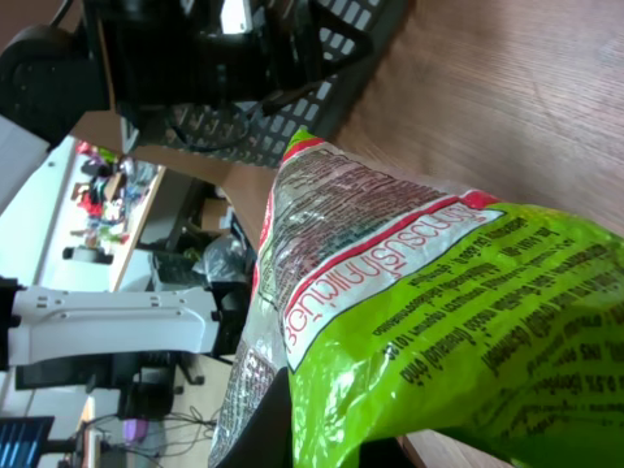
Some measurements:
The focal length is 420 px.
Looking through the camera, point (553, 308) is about 6.7 centimetres away.
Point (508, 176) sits 40.7 centimetres from the camera.
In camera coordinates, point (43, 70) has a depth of 28.1 centimetres.
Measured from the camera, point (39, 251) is 255.4 centimetres away.
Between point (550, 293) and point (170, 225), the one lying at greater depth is point (170, 225).
